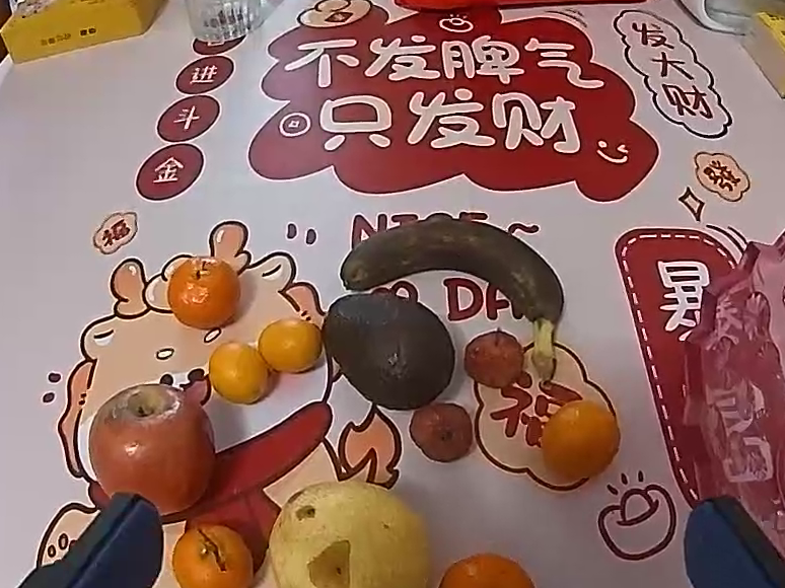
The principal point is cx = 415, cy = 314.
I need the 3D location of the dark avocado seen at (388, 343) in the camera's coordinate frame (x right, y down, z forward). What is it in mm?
(-13, 10, 309)
